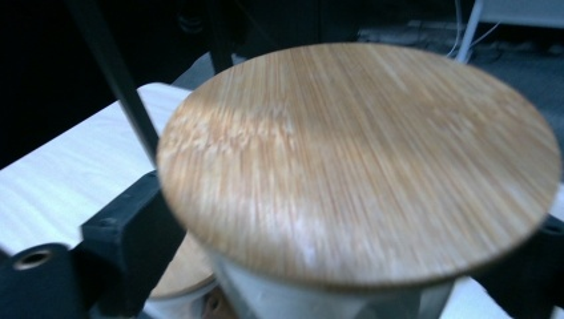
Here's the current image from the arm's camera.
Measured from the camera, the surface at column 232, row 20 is 1.43 metres away.
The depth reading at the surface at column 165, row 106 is 0.40 metres.
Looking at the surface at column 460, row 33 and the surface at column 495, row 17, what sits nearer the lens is the surface at column 495, row 17.
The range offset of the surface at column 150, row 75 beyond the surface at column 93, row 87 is 0.24 metres.
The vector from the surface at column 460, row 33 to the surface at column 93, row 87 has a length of 1.78 metres.
